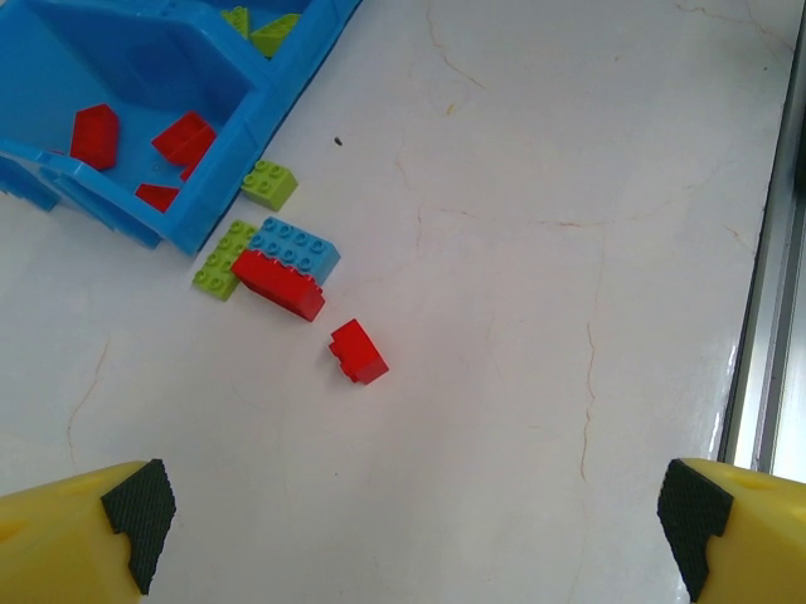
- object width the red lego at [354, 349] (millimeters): 24
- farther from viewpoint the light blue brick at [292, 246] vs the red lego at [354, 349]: light blue brick
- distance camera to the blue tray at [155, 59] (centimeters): 41
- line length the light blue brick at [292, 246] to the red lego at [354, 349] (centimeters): 10
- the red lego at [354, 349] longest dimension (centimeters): 4
